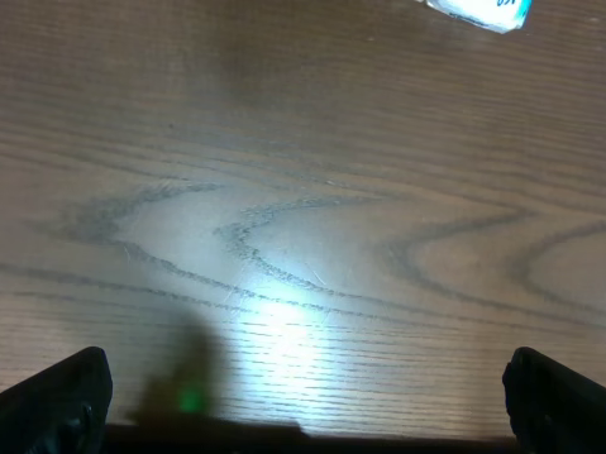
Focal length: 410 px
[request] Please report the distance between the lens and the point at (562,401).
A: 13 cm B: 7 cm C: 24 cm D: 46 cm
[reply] B: 7 cm
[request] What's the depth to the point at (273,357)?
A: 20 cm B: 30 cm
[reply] B: 30 cm
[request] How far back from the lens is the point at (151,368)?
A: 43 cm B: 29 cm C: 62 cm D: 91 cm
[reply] B: 29 cm
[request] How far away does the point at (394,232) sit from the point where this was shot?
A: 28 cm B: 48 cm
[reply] A: 28 cm
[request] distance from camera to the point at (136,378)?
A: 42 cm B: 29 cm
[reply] B: 29 cm
